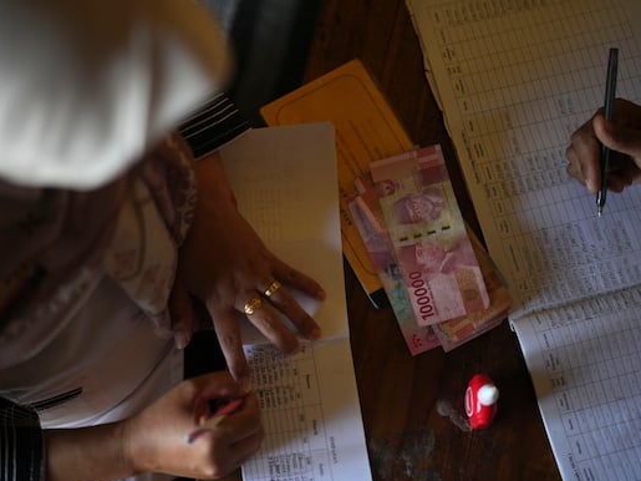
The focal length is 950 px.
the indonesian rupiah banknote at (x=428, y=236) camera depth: 806 mm
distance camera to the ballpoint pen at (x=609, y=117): 783 mm
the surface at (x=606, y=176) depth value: 810 mm
